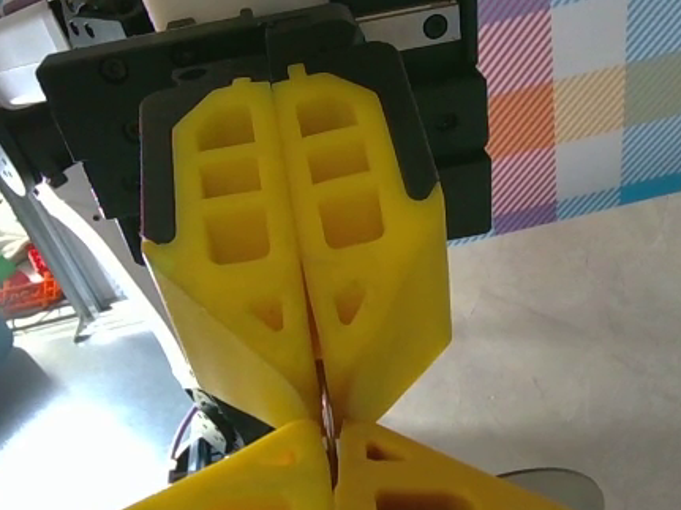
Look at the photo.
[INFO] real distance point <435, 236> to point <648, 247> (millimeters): 699
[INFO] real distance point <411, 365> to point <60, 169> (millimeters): 413
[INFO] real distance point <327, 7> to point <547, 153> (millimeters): 710
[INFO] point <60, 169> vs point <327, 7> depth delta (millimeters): 308
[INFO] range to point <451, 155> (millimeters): 159
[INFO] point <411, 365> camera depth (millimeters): 102
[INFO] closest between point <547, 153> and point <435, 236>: point <435, 236>
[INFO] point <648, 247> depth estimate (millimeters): 713
